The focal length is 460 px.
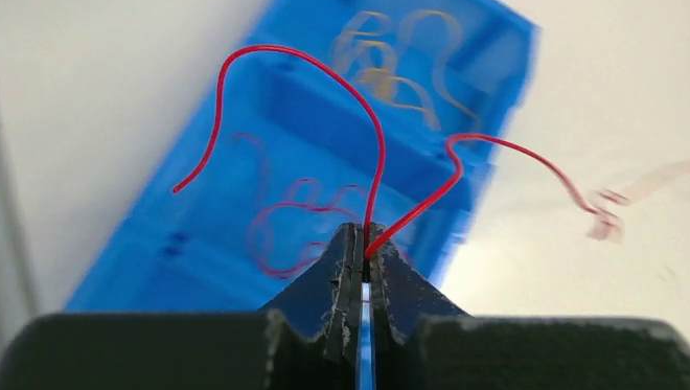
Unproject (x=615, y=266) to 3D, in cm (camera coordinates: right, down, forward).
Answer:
(29.8, 7.8, 48.3)

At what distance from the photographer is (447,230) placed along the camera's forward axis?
400 mm

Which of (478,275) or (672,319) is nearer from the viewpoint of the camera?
(478,275)

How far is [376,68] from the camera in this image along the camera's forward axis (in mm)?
462

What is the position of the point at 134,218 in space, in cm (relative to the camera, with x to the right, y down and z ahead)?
(-13.1, 1.4, 29.1)

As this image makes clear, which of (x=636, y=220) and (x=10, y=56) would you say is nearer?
(x=10, y=56)

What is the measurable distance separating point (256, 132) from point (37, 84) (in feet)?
0.623

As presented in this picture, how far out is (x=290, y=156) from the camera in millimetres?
430

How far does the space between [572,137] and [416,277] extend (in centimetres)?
48.0

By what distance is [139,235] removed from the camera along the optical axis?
29.0cm

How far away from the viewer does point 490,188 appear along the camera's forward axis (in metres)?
0.470

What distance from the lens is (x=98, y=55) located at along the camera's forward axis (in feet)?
1.367

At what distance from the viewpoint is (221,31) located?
0.442 metres

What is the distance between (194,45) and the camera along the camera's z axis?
435 millimetres

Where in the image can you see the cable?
(382, 143)

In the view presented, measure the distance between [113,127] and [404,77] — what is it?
279 millimetres

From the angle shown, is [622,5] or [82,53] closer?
[82,53]

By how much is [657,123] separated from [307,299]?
0.602 meters
